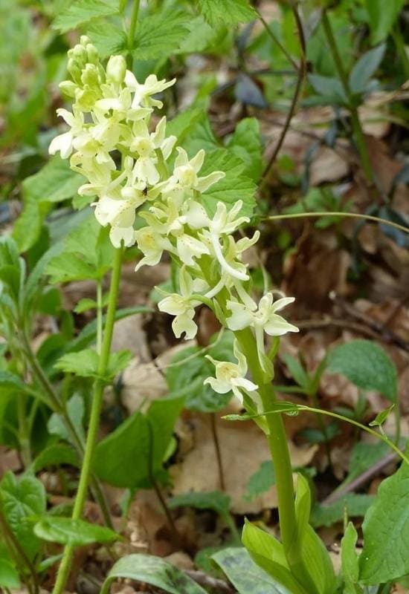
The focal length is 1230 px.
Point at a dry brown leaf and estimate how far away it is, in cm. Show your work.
Position in the image: (234, 461)
Endpoints: (173, 465), (308, 462)
Span in the image = √((308 − 173)² + (465 − 462)²) = 135 px
Real span ≈ 6.6 cm
Distance from the camera = focal length × real span ÷ span in the image = 1230 × 6.6 ÷ 135 = 60.1 cm
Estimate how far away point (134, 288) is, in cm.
72.5
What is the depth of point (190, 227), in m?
0.393
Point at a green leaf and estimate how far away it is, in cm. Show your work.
Position in the image: (138, 446)
Endpoints: (107, 482), (181, 396)
Span in the image = √((181 − 107)² + (482 − 396)²) = 113 px
Real span ≈ 4.9 cm
Distance from the camera = focal length × real span ÷ span in the image = 1230 × 4.9 ÷ 113 = 53.3 cm
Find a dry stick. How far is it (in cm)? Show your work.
Position in the image: (218, 451)
Endpoints: (212, 413), (223, 490)
Span in the image = √((223 − 212)² + (490 − 413)²) = 78 px
Real span ≈ 3.6 cm
Distance from the camera = focal length × real span ÷ span in the image = 1230 × 3.6 ÷ 78 = 56.8 cm
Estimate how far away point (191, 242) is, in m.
0.389
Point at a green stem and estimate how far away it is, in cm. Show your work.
Position in the image: (349, 98)
Endpoints: (323, 10), (372, 181)
Span in the image = √((372 − 323)² + (181 − 10)²) = 178 px
Real span ≈ 9.2 cm
Distance from the camera = focal length × real span ÷ span in the image = 1230 × 9.2 ÷ 178 = 63.6 cm
